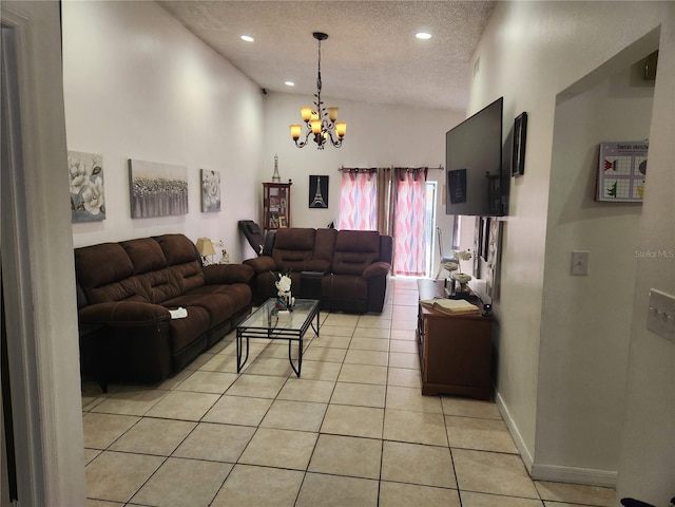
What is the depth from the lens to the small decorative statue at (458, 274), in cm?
354.5
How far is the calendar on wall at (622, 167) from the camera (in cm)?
197.3
